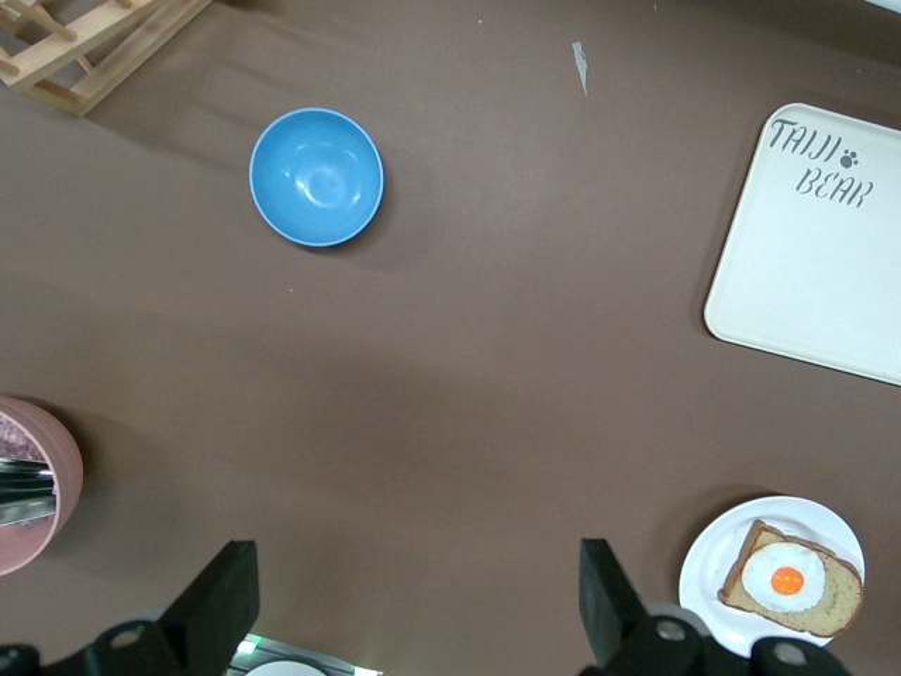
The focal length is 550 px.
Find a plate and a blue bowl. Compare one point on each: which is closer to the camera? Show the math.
Plate: pixel (798, 517), depth ≈ 64.1 cm
Blue bowl: pixel (317, 175), depth ≈ 57.8 cm
Comparison: 57.8 < 64.1
Closer: blue bowl
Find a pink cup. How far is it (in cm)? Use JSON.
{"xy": [23, 541], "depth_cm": 59.3}
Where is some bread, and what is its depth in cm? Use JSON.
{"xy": [824, 620], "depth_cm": 62.2}
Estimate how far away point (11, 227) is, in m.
0.597
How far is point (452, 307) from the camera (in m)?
0.618
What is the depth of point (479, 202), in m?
0.599
